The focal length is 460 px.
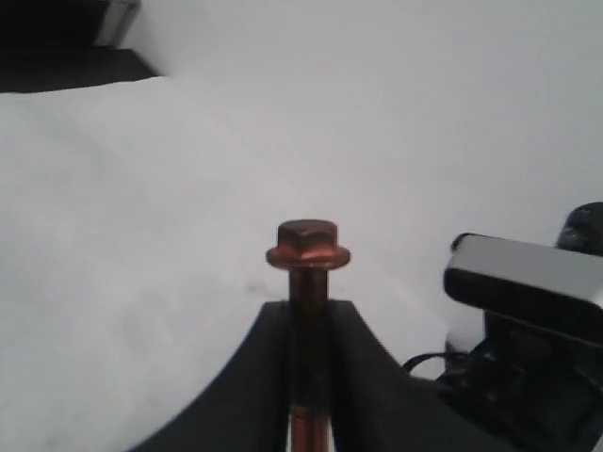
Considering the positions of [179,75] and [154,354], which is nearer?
[154,354]

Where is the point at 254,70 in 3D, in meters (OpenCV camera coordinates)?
(-0.068, -0.194, 0.666)

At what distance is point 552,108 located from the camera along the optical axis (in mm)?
541

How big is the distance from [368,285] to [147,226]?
32.2 cm

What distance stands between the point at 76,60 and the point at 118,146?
0.163 m

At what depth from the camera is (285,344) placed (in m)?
0.095

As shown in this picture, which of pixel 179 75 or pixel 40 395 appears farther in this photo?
pixel 179 75

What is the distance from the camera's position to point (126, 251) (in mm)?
423

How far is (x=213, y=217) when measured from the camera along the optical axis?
1.757ft

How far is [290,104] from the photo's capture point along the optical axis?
66.4 centimetres

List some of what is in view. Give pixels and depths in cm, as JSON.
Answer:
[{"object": "copper bolt", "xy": [307, 247], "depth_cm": 10.4}]

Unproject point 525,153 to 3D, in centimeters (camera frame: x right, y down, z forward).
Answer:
(27.1, -6.3, 57.1)

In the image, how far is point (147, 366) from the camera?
1.170 feet

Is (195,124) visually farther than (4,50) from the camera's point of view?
Yes

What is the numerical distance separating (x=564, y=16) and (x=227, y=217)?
0.432m

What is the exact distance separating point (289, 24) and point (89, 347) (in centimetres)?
46.8

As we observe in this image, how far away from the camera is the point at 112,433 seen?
1.010ft

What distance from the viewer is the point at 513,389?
201 millimetres
